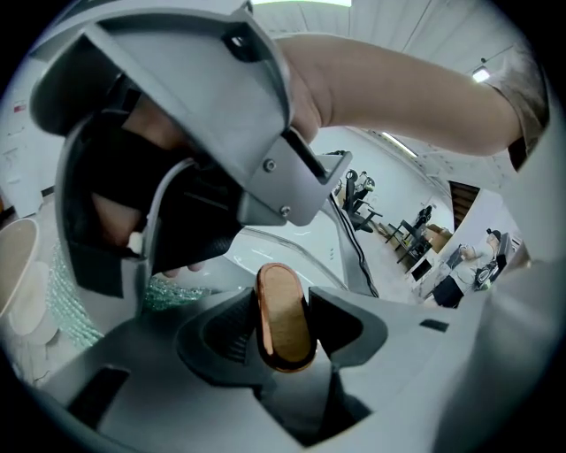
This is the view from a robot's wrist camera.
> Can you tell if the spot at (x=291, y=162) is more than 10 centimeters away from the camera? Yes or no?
no
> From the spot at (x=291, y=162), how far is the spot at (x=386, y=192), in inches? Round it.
About 222 inches, straight-line.
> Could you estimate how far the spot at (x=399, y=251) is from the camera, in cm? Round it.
Looks like 301 centimeters.
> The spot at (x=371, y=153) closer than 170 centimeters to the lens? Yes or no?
no
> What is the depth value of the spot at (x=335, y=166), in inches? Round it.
About 4 inches.
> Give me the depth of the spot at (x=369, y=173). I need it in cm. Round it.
It's 407 centimeters away.
